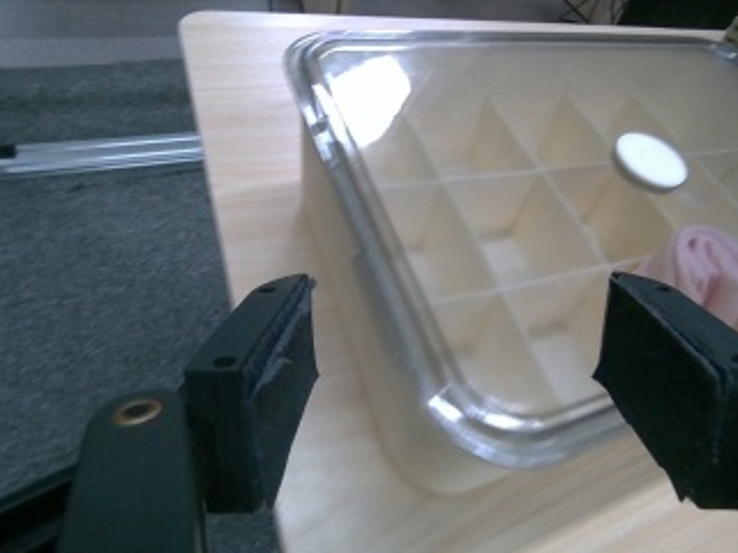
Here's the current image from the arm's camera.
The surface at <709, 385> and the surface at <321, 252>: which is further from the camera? The surface at <321, 252> is the farther one.
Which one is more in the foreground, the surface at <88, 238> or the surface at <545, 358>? The surface at <545, 358> is closer.
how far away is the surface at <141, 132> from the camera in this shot The camera is 47.5 inches from the surface at <141, 132>.
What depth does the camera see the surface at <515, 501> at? 7.9 inches from the camera.
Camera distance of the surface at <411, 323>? It's about 5.9 inches away.
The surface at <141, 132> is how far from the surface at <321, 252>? It's about 44.0 inches.
